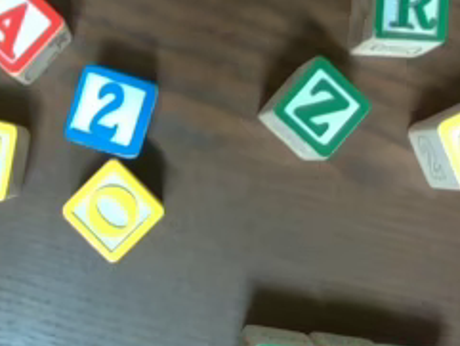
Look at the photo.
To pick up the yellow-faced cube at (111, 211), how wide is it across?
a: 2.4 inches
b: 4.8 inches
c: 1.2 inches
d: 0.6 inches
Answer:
c
